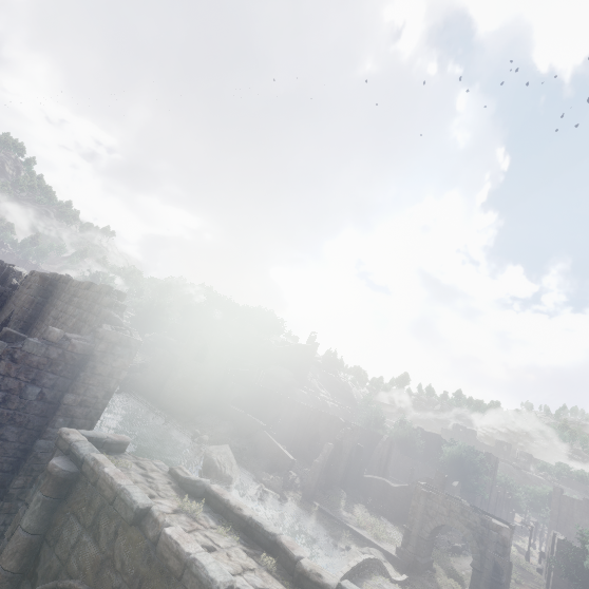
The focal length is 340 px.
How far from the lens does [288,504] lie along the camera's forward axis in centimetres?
3362

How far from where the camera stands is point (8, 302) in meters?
23.8

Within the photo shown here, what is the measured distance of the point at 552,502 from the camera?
6250 centimetres

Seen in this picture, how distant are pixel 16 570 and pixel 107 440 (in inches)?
100

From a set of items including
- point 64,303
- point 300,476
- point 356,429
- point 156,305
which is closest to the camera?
point 64,303

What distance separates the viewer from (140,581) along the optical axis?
204 inches

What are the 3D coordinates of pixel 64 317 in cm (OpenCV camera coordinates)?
(-1003, 103, 1540)

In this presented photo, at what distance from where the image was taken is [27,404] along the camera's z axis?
10.6 meters

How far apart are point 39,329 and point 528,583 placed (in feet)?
170

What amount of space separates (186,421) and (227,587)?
44641 mm

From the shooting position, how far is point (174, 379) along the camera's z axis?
49.0 m

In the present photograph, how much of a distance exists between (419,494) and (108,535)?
31.4 meters

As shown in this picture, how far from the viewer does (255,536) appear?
6792 millimetres

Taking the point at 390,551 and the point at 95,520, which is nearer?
the point at 95,520

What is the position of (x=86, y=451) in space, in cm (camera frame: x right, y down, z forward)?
(-432, 328, 731)

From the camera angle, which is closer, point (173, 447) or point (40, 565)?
point (40, 565)

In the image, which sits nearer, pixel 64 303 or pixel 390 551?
pixel 64 303

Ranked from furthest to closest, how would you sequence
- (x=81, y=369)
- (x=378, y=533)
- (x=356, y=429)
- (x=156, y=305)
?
(x=156, y=305)
(x=356, y=429)
(x=378, y=533)
(x=81, y=369)

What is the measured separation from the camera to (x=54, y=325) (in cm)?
1575

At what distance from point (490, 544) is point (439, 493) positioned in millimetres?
4761

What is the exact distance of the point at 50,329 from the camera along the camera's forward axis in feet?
35.3

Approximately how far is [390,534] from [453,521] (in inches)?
314

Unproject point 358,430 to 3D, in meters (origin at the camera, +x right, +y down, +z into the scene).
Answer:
(8.15, 17.18, 42.30)
